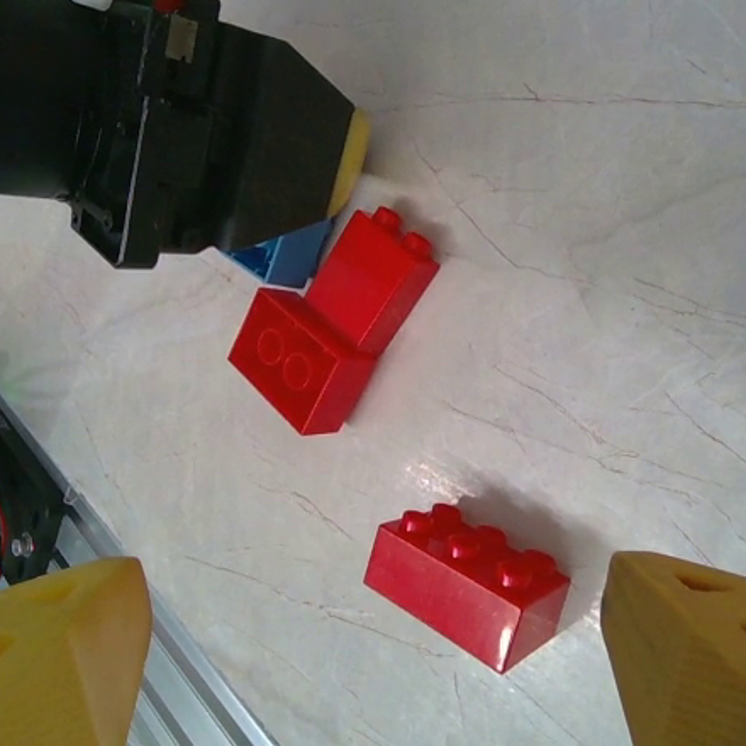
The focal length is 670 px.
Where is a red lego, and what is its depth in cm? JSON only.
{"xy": [494, 597], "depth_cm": 16.9}
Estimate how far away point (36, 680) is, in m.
0.063
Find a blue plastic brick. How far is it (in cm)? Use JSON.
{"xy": [282, 261], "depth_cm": 24.0}
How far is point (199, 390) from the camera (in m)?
0.298
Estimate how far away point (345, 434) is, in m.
0.244
